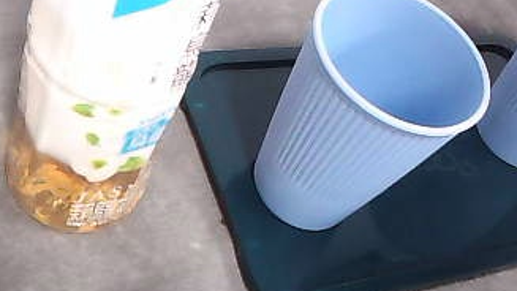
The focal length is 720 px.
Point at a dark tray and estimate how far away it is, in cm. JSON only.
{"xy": [465, 217], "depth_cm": 40.9}
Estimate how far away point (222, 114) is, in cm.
39.3
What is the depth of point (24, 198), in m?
0.323
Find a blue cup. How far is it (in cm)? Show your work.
Pixel: (389, 79)
Edge pixels: (255, 166), (453, 21)
Apparent span = √((453 − 255)² + (166 − 21)²) = 245 px
Real span ≈ 11.6 cm
Depth = focal length × real span ÷ apparent span = 720 × 11.6 ÷ 245 = 34.1 cm
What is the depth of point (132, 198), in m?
0.332
